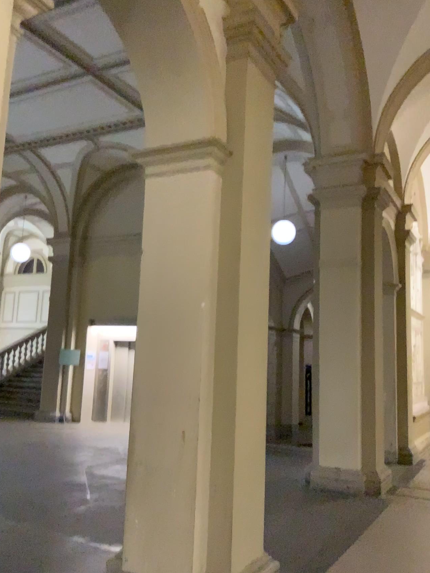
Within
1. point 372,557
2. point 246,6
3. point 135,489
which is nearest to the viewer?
point 135,489

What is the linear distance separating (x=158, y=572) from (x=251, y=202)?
2.68 meters

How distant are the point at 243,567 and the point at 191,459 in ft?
2.91

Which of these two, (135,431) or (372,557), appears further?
(372,557)

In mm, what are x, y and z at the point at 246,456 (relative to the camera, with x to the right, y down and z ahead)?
(229, 1244, 3950)

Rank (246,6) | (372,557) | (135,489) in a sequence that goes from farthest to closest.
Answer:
(372,557) → (246,6) → (135,489)

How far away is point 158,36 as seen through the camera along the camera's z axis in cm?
379

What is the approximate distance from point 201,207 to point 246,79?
1172mm

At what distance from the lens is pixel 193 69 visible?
3.84 meters

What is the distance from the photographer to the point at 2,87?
2.06 meters

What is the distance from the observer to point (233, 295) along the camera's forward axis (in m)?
3.95

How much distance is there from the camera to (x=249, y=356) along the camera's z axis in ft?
13.2

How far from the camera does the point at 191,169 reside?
3913 mm

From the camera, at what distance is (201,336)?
3.72 m

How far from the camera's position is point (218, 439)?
3674 millimetres

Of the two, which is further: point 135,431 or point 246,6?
point 246,6

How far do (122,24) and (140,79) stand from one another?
1.31 feet

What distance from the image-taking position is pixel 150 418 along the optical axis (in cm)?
380

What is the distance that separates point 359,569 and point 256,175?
10.6 ft

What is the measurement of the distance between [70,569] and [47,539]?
0.52m

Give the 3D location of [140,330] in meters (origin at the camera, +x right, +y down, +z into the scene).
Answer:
(-0.54, 0.33, 3.96)

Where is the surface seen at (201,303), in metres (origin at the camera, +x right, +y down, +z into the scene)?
(-0.10, 0.12, 3.75)
